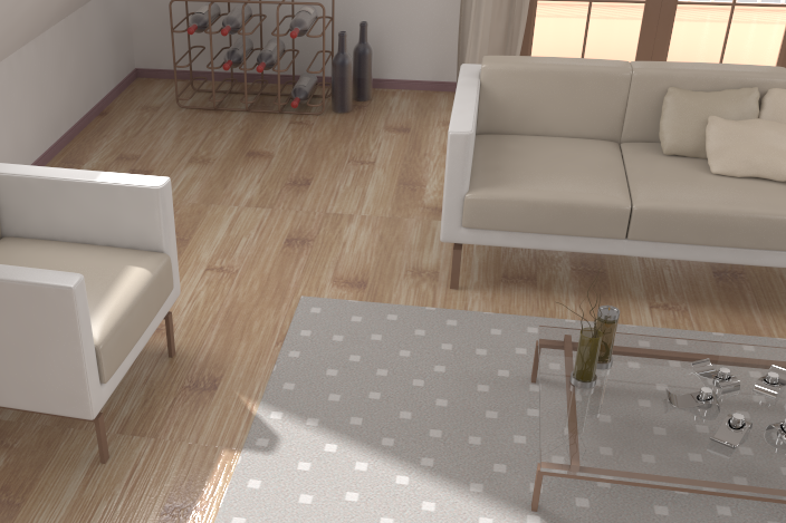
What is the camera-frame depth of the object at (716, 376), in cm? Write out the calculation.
Opposite edges: (701, 359), (734, 391)
Physical size across the view ≈ 13.6 cm
Apparent size = √((734 − 701)² + (391 − 359)²) = 46 px
Focal length ≈ 990 px
Distance = focal length × physical size ÷ apparent size = 990 × 13.6 ÷ 46 = 292.7 cm
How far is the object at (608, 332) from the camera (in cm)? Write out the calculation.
Opposite edges: (609, 305), (599, 365)
Physical size across the view ≈ 18.0 cm
Apparent size = √((609 − 599)² + (365 − 305)²) = 61 px
Distance = focal length × physical size ÷ apparent size = 990 × 18.0 ÷ 61 = 292.1 cm
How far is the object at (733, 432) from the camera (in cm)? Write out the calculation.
Opposite edges: (743, 413), (723, 444)
Physical size across the view ≈ 10.2 cm
Apparent size = √((743 − 723)² + (444 − 413)²) = 37 px
Distance = focal length × physical size ÷ apparent size = 990 × 10.2 ÷ 37 = 272.9 cm
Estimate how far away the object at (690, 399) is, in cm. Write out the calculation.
Opposite edges: (668, 400), (718, 397)
Physical size across the view ≈ 14.2 cm
Apparent size = √((718 − 668)² + (400 − 397)²) = 50 px
Distance = focal length × physical size ÷ apparent size = 990 × 14.2 ÷ 50 = 281.2 cm
